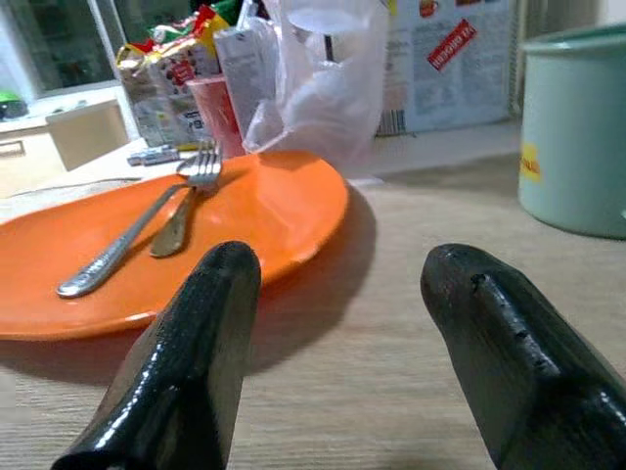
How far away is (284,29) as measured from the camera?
0.875 ft

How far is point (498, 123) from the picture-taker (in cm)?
36.3

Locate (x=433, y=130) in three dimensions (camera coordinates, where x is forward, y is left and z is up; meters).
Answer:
(0.386, -0.119, 0.096)

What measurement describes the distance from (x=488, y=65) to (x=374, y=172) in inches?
6.05

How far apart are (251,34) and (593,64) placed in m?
0.237

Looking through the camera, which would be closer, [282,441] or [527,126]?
[282,441]

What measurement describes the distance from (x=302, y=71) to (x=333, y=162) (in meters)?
0.072

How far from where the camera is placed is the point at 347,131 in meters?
0.307

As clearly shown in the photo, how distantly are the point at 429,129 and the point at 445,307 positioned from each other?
32.7 centimetres

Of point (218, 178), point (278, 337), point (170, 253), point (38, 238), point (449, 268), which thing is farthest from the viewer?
point (218, 178)

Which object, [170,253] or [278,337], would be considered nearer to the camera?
[278,337]

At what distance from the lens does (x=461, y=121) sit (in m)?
0.376

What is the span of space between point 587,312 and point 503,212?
0.083 metres

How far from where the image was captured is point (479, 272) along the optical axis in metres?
0.077

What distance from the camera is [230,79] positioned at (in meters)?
0.322

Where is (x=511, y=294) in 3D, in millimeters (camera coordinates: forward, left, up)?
(69, -35, -11)

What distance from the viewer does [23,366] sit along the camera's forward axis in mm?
156

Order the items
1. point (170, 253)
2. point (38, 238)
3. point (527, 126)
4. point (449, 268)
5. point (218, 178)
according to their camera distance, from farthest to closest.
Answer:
1. point (218, 178)
2. point (38, 238)
3. point (170, 253)
4. point (527, 126)
5. point (449, 268)

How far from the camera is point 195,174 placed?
1.030ft

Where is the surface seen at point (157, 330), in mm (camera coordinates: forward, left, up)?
(64, 25, -16)

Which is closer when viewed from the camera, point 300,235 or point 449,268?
point 449,268

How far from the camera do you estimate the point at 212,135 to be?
418 mm

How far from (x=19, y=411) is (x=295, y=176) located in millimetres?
202
